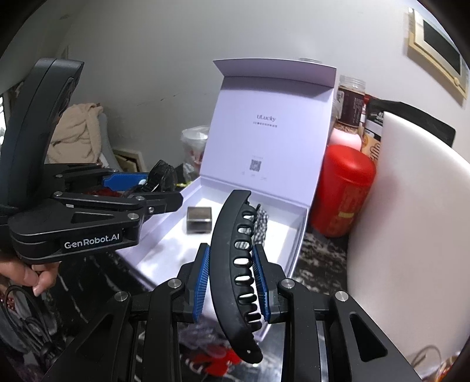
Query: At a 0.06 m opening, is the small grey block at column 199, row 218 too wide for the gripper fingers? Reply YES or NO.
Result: NO
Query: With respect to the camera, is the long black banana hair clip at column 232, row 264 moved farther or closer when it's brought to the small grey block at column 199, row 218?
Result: farther
